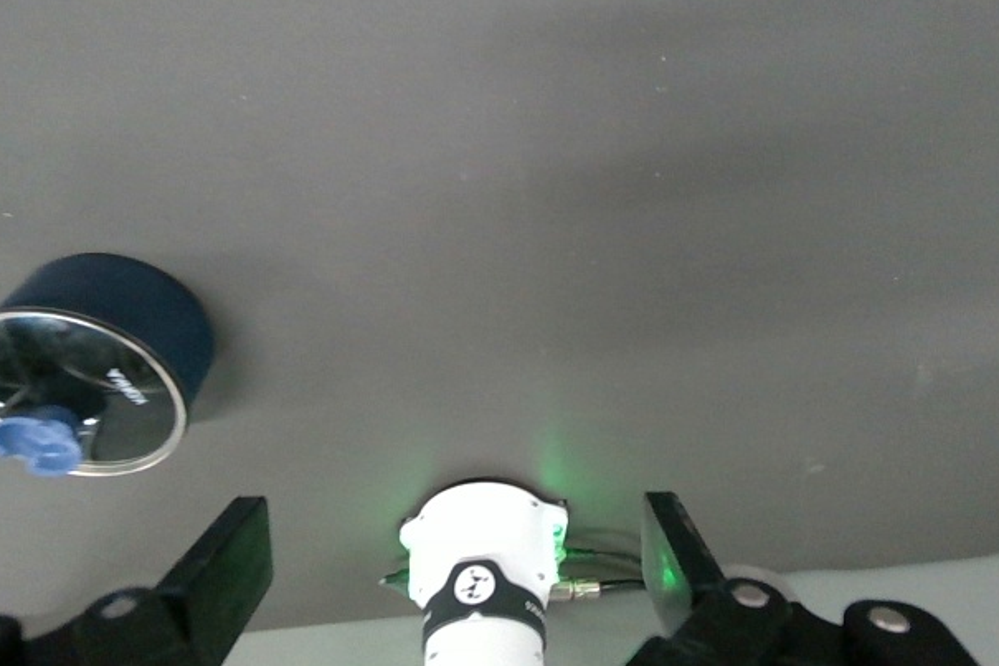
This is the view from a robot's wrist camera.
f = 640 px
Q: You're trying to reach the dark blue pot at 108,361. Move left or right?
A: left
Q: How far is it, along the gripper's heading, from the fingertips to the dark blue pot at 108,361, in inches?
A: 12.1
